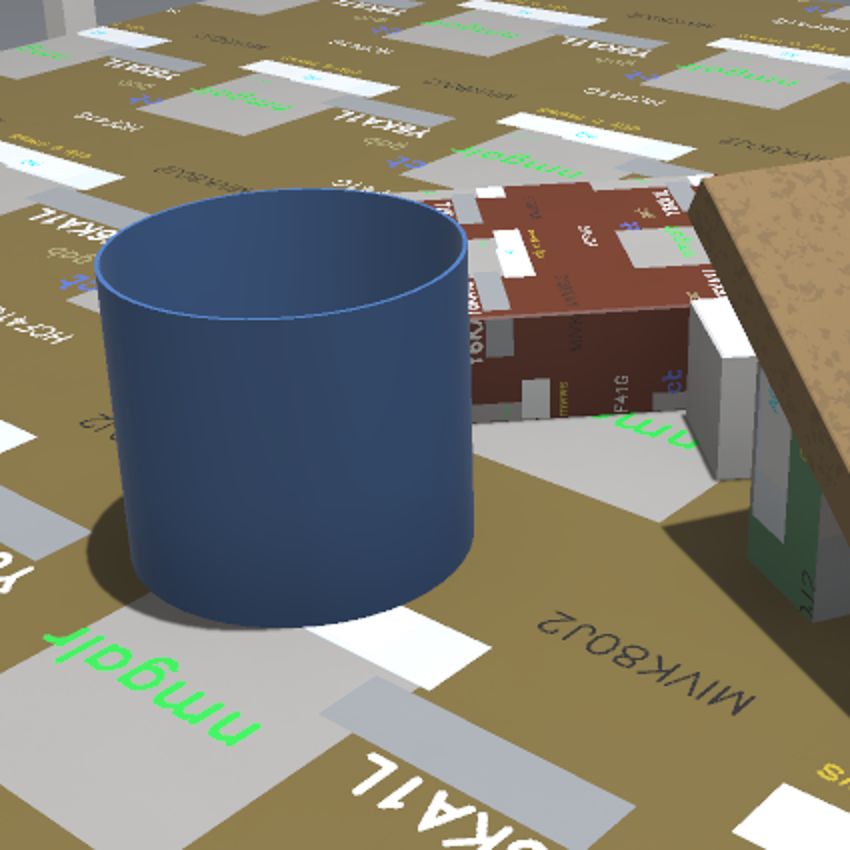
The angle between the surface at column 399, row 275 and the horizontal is 90°.
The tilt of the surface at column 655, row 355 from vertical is 0°.
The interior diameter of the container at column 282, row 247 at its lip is 9.9 cm.
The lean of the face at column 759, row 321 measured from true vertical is 0°.
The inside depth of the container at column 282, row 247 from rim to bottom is 8.4 cm.
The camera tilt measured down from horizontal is 27°.
